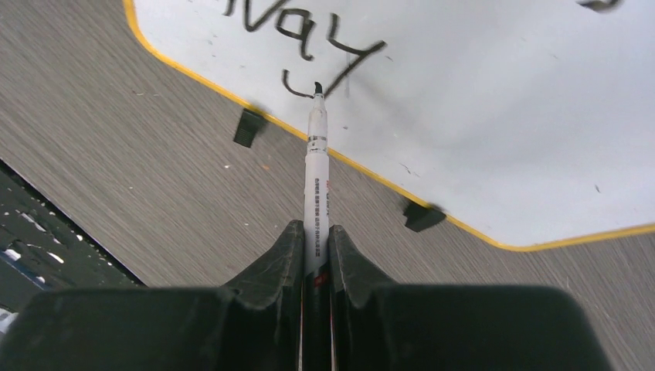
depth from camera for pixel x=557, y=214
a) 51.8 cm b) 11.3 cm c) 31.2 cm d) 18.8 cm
d
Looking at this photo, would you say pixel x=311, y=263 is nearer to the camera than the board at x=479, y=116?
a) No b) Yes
b
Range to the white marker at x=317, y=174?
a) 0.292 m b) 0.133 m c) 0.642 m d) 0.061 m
b
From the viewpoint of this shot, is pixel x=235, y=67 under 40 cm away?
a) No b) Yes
b
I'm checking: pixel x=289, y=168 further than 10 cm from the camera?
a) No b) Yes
b
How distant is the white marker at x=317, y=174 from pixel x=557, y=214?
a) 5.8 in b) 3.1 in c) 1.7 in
a
